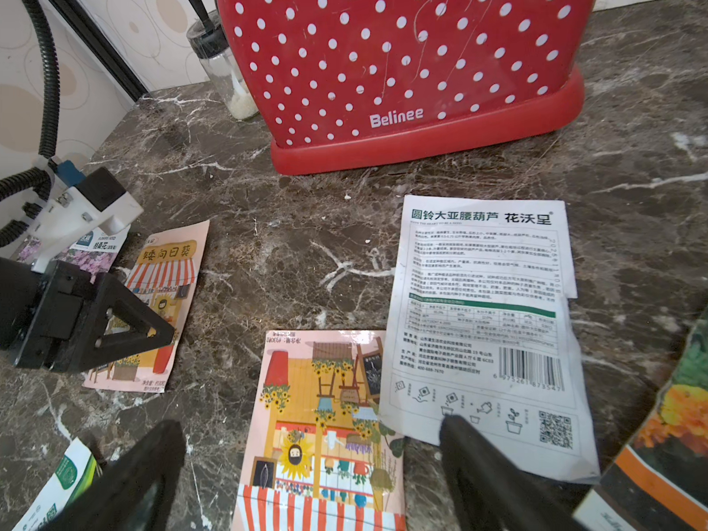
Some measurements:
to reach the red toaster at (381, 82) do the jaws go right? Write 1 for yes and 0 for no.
1
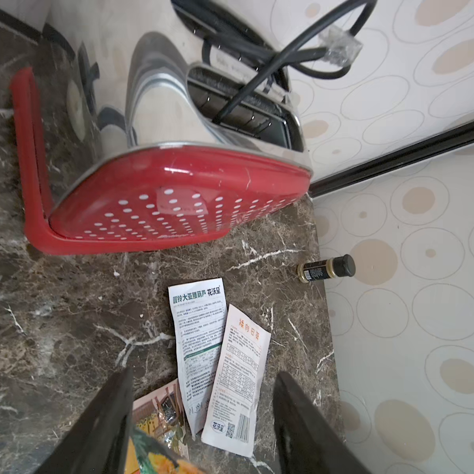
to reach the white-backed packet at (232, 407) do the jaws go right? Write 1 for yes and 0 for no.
1
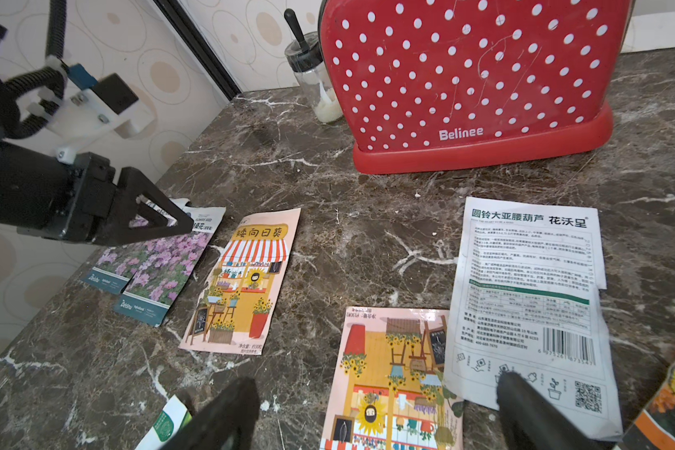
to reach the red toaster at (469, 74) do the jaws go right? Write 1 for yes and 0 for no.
1
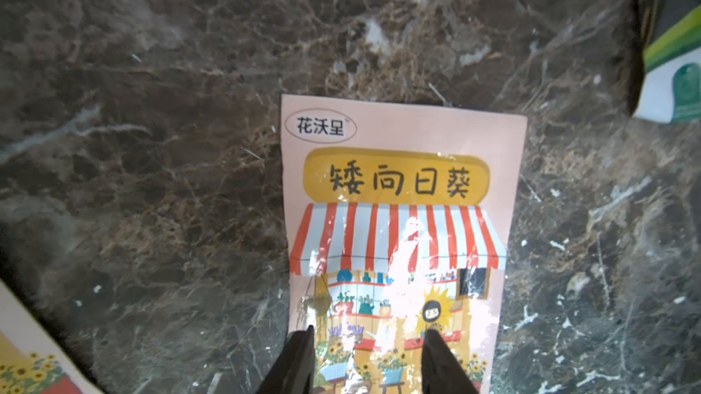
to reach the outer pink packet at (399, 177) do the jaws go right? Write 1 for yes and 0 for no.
1
